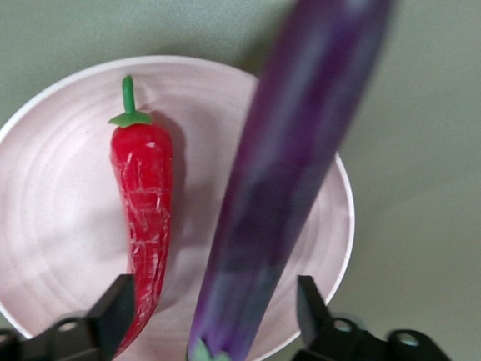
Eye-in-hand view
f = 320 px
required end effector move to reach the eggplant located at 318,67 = Right 0.05 metres, up 0.11 metres and back 0.01 metres.
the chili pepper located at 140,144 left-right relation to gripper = Left.
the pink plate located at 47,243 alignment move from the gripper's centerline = Left 0.10 metres and up 0.02 metres.
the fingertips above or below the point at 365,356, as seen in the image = Above.
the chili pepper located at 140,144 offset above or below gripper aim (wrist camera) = Up 0.07 metres.
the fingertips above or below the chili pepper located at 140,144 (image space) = Below.
